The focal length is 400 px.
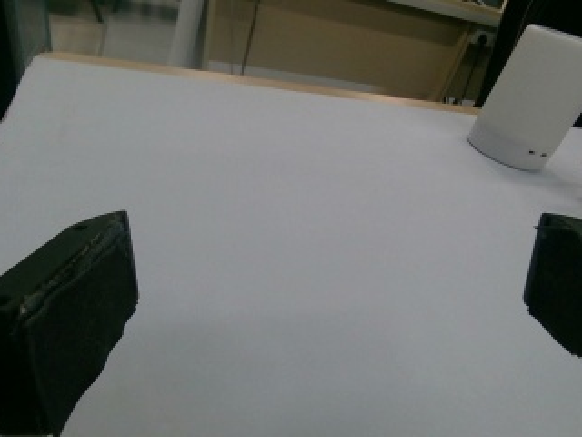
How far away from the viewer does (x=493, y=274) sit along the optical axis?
0.794 ft

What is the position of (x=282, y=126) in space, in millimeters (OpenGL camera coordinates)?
(-7, 80, -341)

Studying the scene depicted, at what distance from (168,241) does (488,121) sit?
349mm

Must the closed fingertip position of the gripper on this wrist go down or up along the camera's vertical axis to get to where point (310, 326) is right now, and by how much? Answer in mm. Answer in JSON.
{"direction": "down", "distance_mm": 41}

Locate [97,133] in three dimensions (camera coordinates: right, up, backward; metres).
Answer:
(-0.128, 0.056, -0.259)

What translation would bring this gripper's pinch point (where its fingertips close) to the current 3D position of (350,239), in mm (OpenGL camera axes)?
(25, -6, -121)

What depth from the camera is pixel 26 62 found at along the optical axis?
4.296 ft

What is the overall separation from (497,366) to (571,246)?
0.127 meters

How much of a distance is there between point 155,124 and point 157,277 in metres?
0.153

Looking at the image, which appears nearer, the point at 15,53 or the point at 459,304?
the point at 459,304

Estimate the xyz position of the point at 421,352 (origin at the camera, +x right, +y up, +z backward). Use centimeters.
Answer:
(5.9, -6.0, -17.8)

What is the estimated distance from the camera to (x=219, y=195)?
0.776 feet

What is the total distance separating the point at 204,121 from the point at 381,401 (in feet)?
0.793

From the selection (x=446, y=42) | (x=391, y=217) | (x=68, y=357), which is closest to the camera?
(x=68, y=357)

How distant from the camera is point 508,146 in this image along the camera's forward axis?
38.8 centimetres

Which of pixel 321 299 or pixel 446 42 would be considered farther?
pixel 446 42

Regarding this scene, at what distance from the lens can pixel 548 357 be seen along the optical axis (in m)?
0.195

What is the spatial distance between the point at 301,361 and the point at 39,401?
11.2 centimetres

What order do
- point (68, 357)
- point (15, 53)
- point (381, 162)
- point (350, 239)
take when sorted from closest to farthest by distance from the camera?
point (68, 357) < point (350, 239) < point (381, 162) < point (15, 53)

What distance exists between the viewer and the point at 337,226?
24.1 cm

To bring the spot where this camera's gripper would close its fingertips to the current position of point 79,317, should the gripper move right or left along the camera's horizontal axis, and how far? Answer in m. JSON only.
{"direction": "left", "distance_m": 0.047}

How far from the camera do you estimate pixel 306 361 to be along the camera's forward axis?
160 millimetres

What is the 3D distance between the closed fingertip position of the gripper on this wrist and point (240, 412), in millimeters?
71

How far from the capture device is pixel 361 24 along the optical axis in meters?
1.611

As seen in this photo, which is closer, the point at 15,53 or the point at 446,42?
the point at 15,53

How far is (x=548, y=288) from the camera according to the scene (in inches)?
3.33

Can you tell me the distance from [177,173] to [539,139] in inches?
13.32
